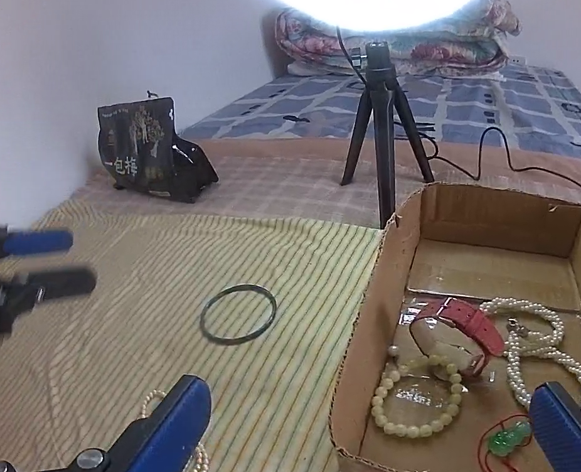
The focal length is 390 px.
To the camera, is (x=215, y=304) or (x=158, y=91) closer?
(x=215, y=304)

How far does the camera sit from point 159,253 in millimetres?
438

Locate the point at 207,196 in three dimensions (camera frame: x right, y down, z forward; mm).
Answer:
(-119, -57, 543)

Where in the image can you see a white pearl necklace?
(545, 351)

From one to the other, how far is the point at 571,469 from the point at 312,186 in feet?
1.540

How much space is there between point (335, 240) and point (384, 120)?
136mm

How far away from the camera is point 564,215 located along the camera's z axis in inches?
11.20

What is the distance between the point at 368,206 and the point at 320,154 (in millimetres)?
175

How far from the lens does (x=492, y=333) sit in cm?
20.5

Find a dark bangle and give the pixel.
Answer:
[239, 314]

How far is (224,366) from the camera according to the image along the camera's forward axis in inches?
11.31

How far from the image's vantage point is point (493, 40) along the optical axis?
90.1 centimetres

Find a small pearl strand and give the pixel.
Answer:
[194,464]

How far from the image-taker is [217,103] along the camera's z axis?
1.043m

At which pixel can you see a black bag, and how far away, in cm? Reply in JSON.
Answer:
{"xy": [142, 150], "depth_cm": 54.4}

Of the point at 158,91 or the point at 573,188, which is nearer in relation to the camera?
the point at 573,188

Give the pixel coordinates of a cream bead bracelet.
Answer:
(413, 400)

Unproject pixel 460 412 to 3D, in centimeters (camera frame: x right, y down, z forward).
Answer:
(10.5, 11.2, 21.0)

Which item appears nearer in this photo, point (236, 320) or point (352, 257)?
point (236, 320)

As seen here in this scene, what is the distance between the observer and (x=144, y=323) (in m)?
0.347

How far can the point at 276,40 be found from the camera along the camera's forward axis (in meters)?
1.155

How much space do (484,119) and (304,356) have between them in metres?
0.656

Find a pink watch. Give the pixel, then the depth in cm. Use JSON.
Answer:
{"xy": [462, 319], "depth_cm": 20.8}
